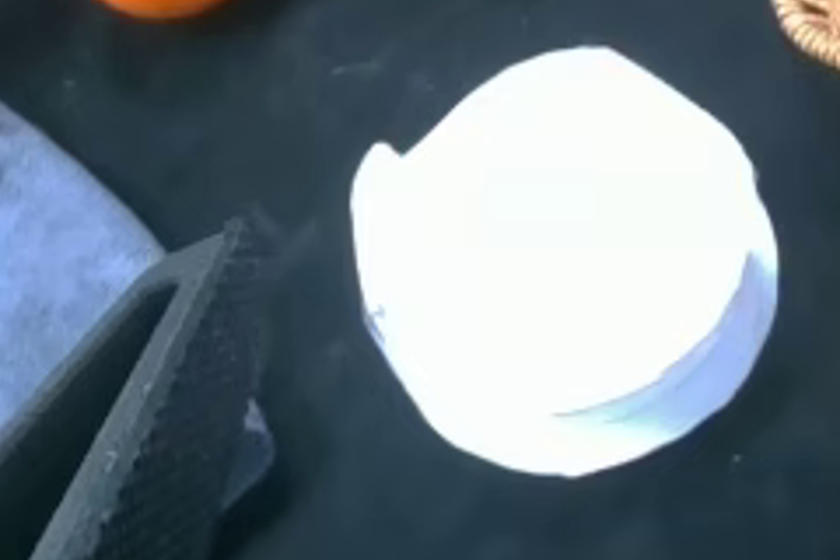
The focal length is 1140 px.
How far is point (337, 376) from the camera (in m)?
0.31
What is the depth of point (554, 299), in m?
0.27
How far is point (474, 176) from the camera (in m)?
0.28
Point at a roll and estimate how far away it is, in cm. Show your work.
Pixel: (568, 260)
Endpoints: (394, 373), (748, 159)
Apparent size = sqrt((748 - 394)^2 + (373 - 159)^2) = 414 px
True size ≈ 10.0 cm
Depth = focal length * true size / apparent size = 1140 * 10.0 / 414 = 27.5 cm
